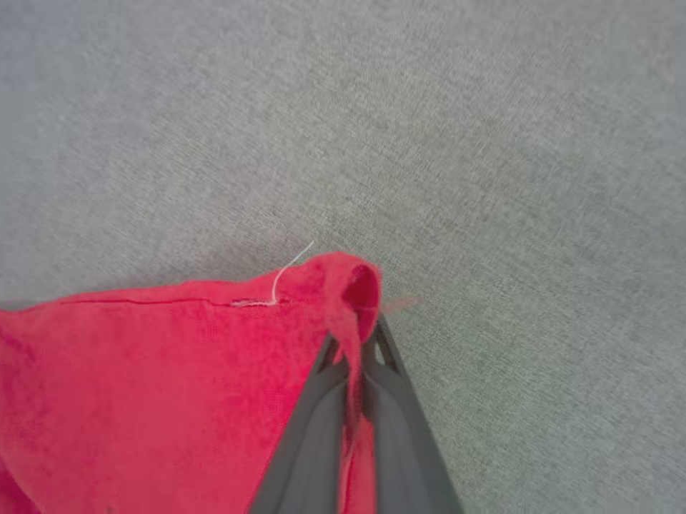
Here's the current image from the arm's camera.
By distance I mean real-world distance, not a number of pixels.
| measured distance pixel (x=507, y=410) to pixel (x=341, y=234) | 10.1 centimetres |
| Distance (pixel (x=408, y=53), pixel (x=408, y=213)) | 7.0 centimetres |
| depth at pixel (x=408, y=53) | 15.2 centimetres |
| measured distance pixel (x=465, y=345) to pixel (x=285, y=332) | 7.5 centimetres |
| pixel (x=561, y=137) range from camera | 14.3 centimetres |
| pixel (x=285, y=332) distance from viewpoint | 14.6 centimetres |
